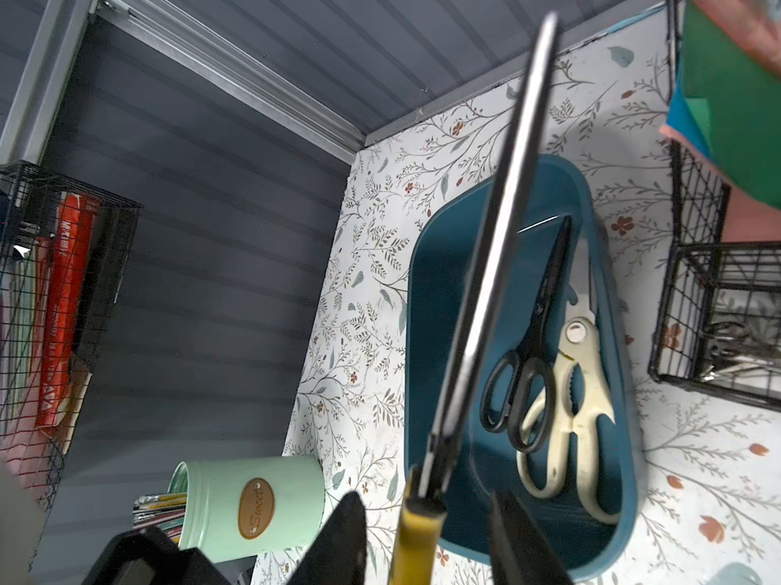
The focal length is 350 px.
1. Where would the blade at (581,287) land, top or bottom, once the image is given a quarter-turn counterclockwise? Return JSON.
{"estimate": "top"}
2. If the robot grabbed at the view's centre and missed the blade, which way should the next attempt move, left or right? Return JSON.
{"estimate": "right"}
